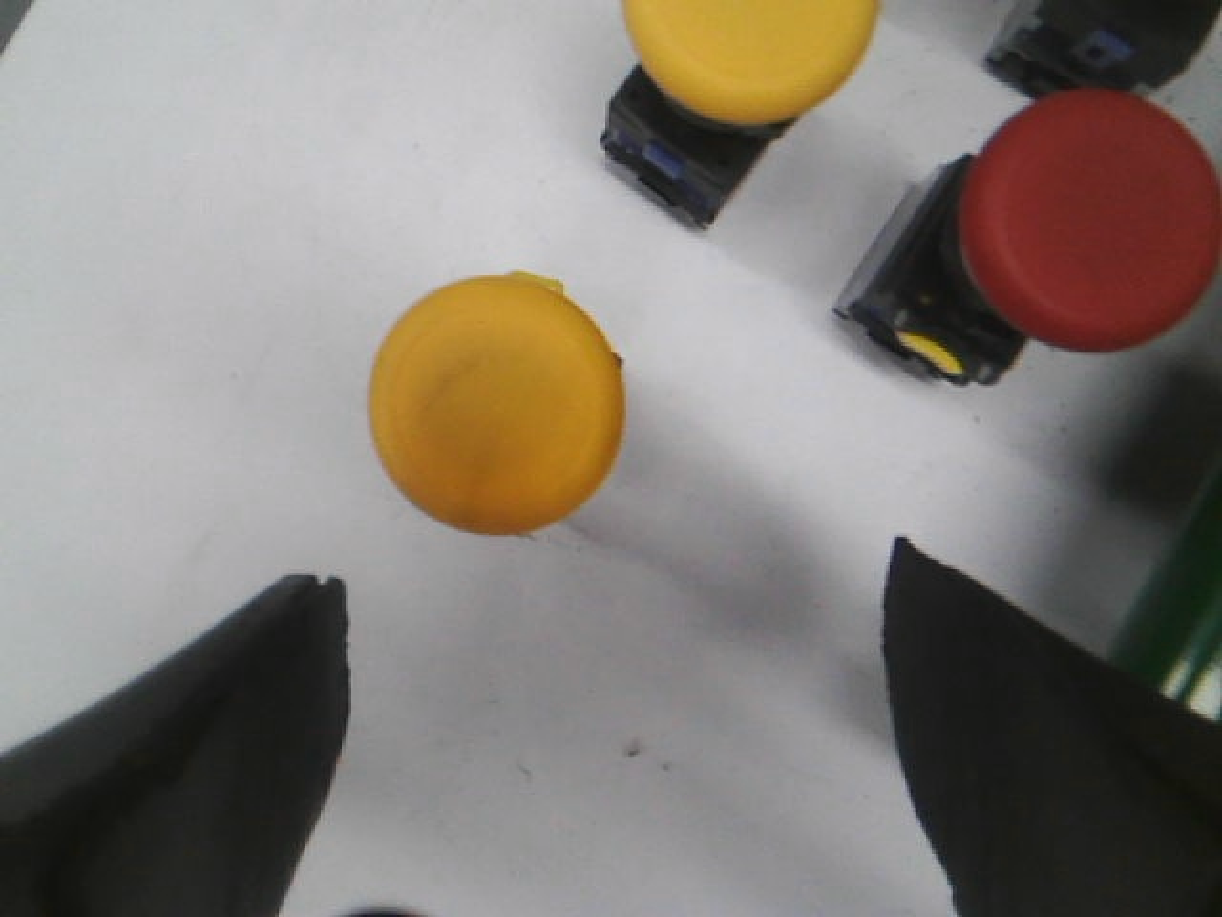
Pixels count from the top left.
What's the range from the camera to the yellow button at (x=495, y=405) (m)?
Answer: around 0.139 meters
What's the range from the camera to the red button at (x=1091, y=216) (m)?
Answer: around 0.140 meters
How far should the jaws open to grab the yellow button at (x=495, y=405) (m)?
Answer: around 0.038 meters
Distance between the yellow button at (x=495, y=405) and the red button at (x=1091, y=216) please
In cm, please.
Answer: around 9.2 centimeters
